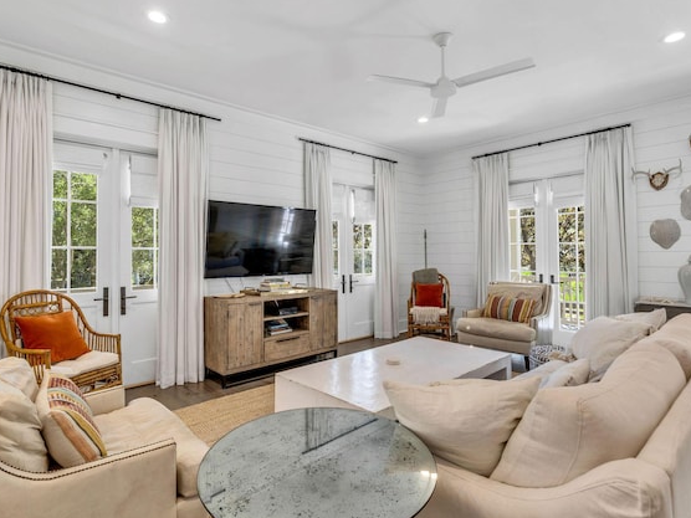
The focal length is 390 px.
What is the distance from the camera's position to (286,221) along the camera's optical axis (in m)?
4.61

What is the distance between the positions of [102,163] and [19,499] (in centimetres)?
324

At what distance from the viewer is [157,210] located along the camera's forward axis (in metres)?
3.90

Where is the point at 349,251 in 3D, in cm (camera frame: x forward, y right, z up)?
(565, 6, 11)

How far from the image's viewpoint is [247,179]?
4.44 metres

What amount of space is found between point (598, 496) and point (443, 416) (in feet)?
1.38

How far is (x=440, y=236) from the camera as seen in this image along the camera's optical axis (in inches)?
251

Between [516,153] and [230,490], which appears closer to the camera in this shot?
[230,490]

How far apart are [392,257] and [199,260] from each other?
9.64 ft

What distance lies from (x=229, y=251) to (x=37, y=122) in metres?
1.90

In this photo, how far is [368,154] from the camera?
5768 mm

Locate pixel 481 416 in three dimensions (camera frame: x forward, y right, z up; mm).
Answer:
(1159, 397, -461)

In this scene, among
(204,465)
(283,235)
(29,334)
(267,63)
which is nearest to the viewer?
(204,465)

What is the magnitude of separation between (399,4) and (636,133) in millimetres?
3483

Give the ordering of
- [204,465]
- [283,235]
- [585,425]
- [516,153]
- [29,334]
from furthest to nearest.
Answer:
1. [516,153]
2. [283,235]
3. [29,334]
4. [204,465]
5. [585,425]

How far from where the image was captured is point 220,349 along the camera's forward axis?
3770mm

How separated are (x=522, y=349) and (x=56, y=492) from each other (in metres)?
4.16

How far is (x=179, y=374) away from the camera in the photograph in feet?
12.4

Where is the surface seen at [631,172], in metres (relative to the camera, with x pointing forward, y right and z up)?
(4.49, 3.22, 0.98)

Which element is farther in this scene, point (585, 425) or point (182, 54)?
point (182, 54)

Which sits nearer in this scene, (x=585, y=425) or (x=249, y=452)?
(x=585, y=425)

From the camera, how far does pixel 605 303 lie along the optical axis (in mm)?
4565

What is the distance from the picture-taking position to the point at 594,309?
184 inches
